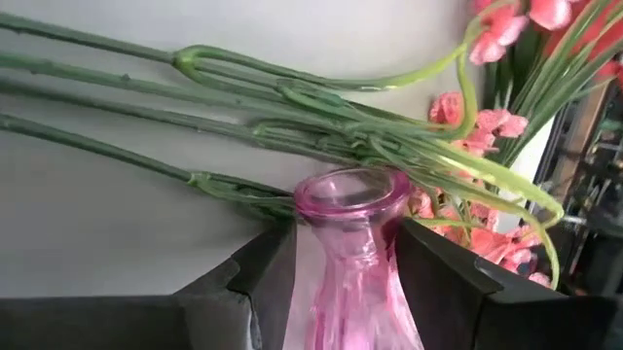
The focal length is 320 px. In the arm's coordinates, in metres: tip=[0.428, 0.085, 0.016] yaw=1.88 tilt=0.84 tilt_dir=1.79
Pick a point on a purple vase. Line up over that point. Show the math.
Purple vase: pixel (351, 200)
Going straight down, the gripper lands at: (344, 232)
Gap right in the picture ≈ 0.000 m
Gap up in the picture ≈ 0.014 m
Picture right, in the arm's axes = (cos(yaw), sin(yaw)) = (cos(1.88), sin(1.88)) = (-0.304, 0.953)
Picture up, in the arm's axes = (-sin(yaw), cos(yaw)) = (-0.953, -0.304)
Move = gap right × picture right + gap up × picture up = 0.000 × (-0.304, 0.953) + 0.014 × (-0.953, -0.304) = (-0.013, -0.004) m
Goal = tip + move = (0.428, 0.085) + (-0.013, -0.004) = (0.415, 0.081) m
Length of the move = √((-0.013)² + (-0.004)²) = 0.014 m
Already lined up (within 0.02 m)? 0.014 < 0.02, so yes
